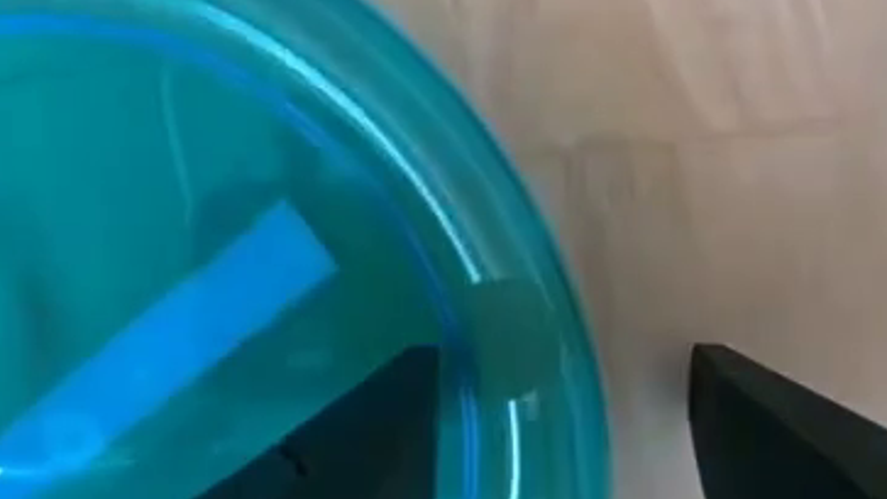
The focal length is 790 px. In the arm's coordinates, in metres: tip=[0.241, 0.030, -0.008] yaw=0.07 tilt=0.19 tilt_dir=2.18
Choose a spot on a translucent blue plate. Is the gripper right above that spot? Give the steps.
Translucent blue plate: pixel (67, 162)
Where the gripper would land: (562, 368)
Error right in the picture ≈ -0.071 m
Error up in the picture ≈ 0.028 m
Picture right, in the arm's axes = (cos(yaw), sin(yaw)) = (cos(0.07), sin(0.07)) = (0.998, 0.070)
Picture up, in the arm's axes = (-sin(yaw), cos(yaw)) = (-0.070, 0.998)
Move = error right × picture right + error up × picture up = -0.071 × (0.998, 0.070) + 0.028 × (-0.070, 0.998) = (-0.073, 0.023) m
New position = tip + move = (0.241, 0.030) + (-0.073, 0.023) = (0.168, 0.053) m
Length of the move = √((-0.073)² + 0.023²) = 0.077 m
Lined up (within 0.02 m)? 0.077 ≥ 0.02, so no
